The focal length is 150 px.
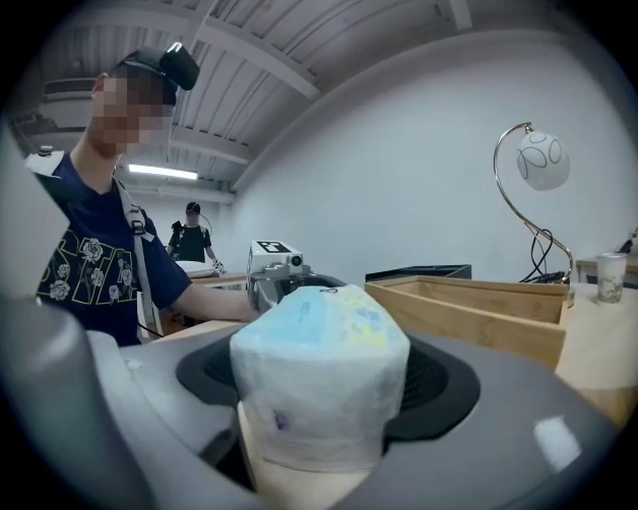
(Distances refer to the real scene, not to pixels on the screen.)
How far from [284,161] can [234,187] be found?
1559 millimetres

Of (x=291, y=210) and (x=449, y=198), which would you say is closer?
(x=449, y=198)

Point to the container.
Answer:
(470, 306)

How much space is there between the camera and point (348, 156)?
1110mm

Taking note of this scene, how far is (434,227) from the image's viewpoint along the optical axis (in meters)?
0.78

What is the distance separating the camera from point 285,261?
0.864ft

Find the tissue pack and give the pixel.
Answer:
(319, 383)

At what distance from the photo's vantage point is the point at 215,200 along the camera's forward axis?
102.36 inches

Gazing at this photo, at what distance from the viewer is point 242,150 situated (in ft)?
6.40

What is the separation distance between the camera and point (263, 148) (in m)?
1.80

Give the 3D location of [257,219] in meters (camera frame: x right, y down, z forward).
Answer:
(-0.869, -0.497, 2.062)

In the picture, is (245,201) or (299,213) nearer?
(299,213)

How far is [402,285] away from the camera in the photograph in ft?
0.82

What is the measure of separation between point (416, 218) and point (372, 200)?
0.33 metres

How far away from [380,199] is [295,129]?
139.9 cm

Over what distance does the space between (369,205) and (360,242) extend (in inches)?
10.78

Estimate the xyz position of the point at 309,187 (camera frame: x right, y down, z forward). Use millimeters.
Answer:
(-93, -649, 1401)

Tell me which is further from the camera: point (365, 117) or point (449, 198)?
point (365, 117)

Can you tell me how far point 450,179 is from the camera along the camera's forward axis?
2.248ft
